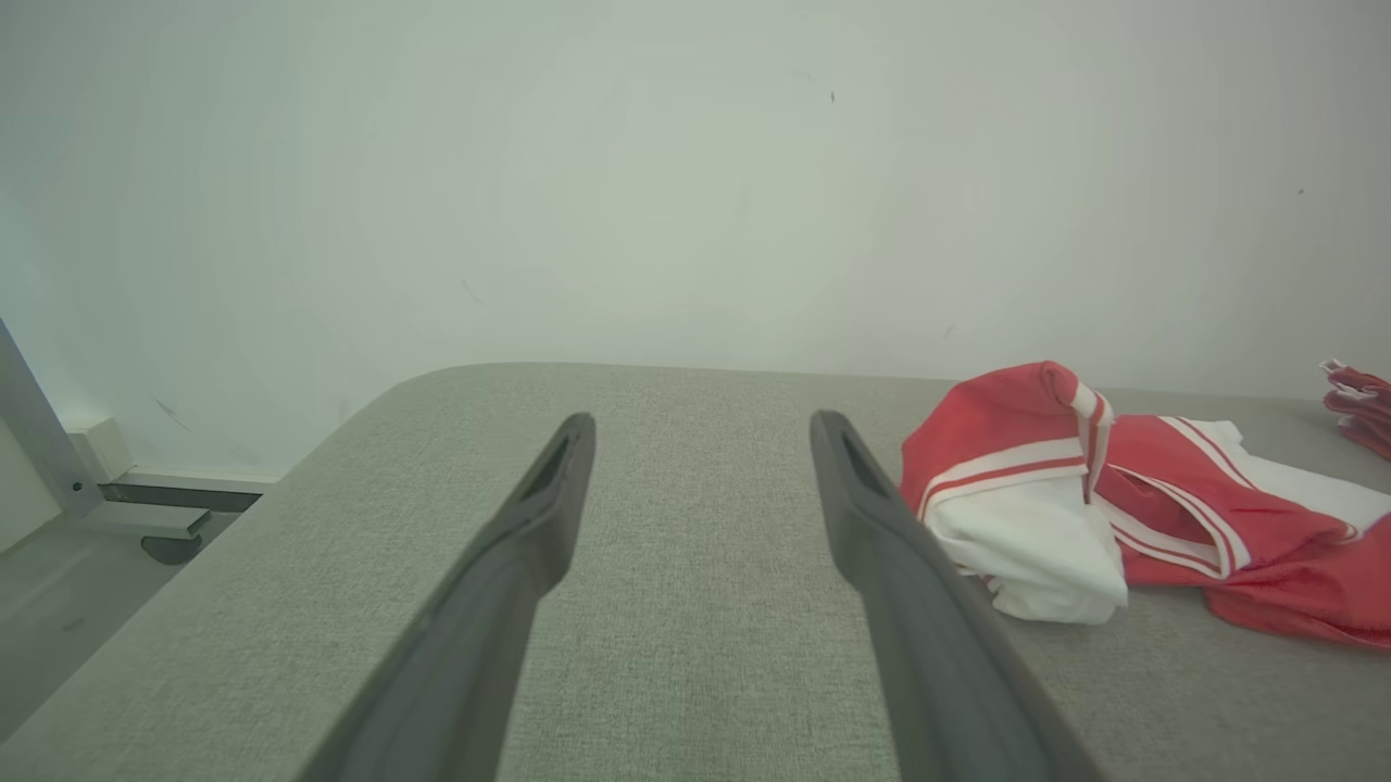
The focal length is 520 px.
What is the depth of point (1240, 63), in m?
0.51
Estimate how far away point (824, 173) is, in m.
0.57
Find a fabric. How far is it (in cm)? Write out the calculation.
Pixel: (1006, 446)
Edge pixels: (999, 371), (1019, 617)
Apparent span = √((1019 - 999)² + (617 - 371)²) = 247 px
Real span ≈ 11.4 cm
Distance = focal length × real span / apparent span = 520 × 11.4 / 247 = 24.0 cm
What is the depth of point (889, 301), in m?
0.63
